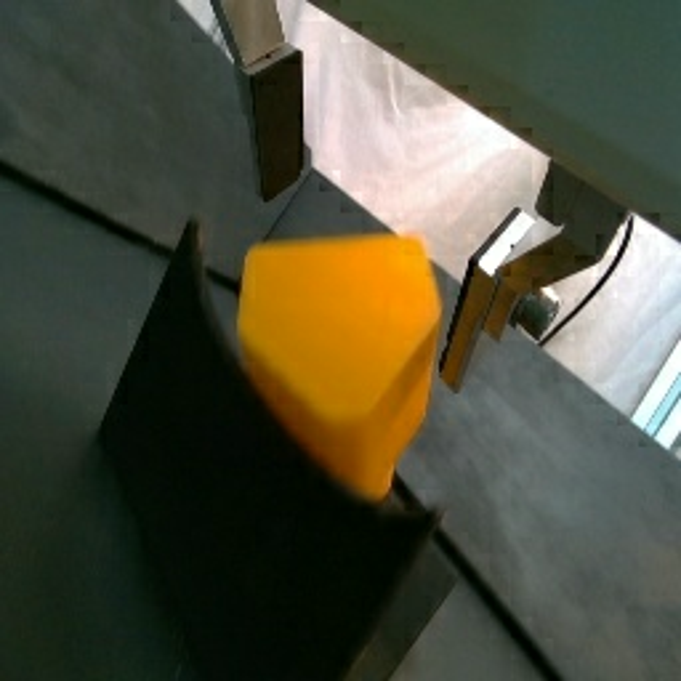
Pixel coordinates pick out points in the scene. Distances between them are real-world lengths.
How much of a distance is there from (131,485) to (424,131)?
0.63 meters

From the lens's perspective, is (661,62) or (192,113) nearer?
(661,62)

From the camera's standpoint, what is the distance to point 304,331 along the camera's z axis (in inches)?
4.96

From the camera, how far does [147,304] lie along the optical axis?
29.0 cm

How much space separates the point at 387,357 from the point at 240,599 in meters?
0.07

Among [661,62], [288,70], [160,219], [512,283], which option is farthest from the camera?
[160,219]

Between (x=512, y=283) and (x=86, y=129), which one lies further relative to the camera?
(x=86, y=129)

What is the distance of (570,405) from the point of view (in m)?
0.38

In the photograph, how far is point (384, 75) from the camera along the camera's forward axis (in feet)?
2.37

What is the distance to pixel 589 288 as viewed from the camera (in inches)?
19.72

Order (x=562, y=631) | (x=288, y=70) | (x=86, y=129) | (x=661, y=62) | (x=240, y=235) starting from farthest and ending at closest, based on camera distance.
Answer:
(x=240, y=235) → (x=86, y=129) → (x=562, y=631) → (x=288, y=70) → (x=661, y=62)

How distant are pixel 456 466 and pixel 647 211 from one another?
0.977 feet

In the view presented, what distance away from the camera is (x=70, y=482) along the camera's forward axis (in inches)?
5.52

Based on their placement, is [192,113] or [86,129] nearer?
[86,129]

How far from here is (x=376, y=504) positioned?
0.337ft

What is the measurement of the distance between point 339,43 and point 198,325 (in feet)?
2.46

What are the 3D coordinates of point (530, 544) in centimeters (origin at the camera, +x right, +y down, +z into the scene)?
(14.7, 11.2, 30.6)

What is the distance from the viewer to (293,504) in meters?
0.12

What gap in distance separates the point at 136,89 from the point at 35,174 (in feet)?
0.39

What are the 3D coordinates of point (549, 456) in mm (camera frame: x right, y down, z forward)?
(182, 71, 348)

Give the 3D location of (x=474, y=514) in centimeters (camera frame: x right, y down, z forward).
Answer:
(10.9, 9.9, 31.7)

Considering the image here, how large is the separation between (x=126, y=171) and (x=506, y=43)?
36.5cm

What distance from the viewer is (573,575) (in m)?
0.29
